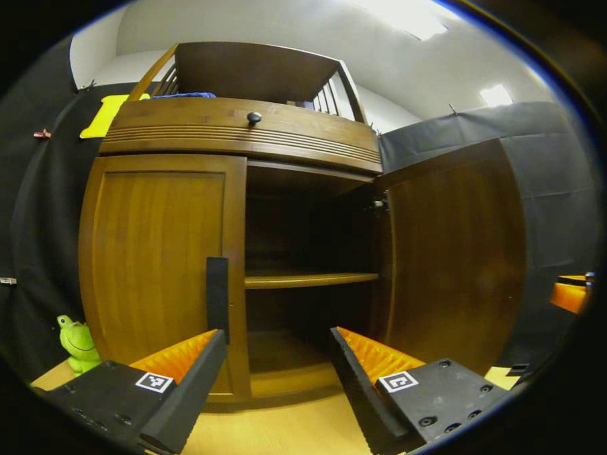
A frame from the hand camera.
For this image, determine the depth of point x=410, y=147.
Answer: Roughly 1151 mm from the viewpoint.
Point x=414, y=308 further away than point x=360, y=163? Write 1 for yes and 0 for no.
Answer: 0
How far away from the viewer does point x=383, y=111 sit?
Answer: I'd say 1851 mm.
